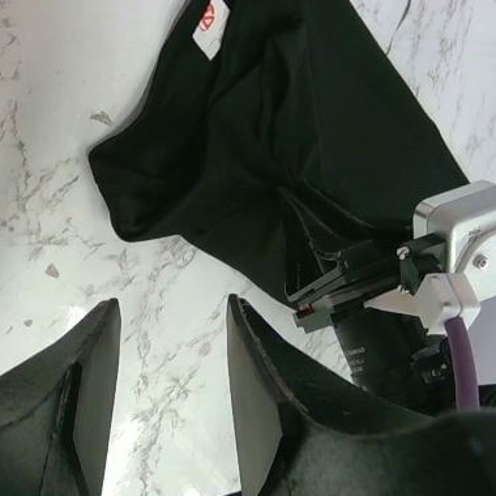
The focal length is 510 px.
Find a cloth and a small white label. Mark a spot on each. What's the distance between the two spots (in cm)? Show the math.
Cloth: at (286, 149), depth: about 37.1 cm
Small white label: at (210, 30), depth: about 30.5 cm
Gap in the image plane: about 8.4 cm
Depth gap = 37.1 - 30.5 = 6.6 cm
Straight-line distance = sqrt(gap in the image plane^2 + depth gap^2) = sqrt(8.4^2 + 6.6^2) = 10.7 cm
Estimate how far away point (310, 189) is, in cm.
36.2
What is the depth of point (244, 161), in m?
0.340
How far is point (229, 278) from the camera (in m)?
0.400
